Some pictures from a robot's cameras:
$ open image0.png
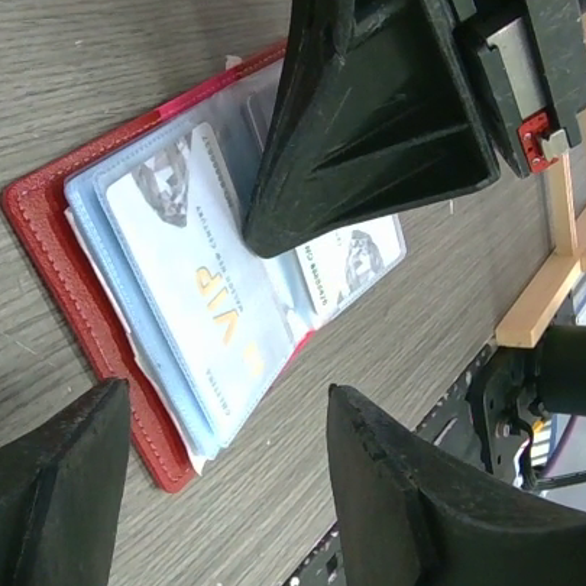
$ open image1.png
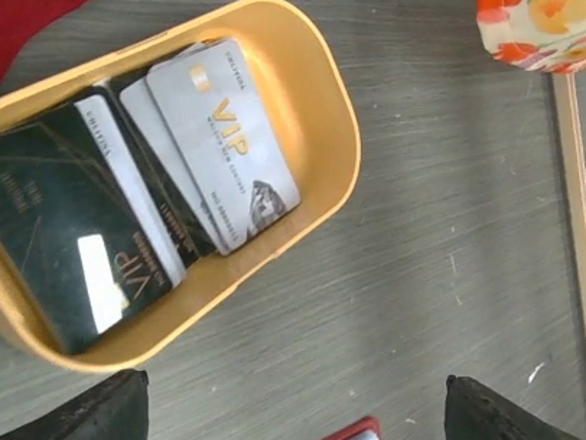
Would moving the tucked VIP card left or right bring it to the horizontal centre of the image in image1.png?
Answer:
right
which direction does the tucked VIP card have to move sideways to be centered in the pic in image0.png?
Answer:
right
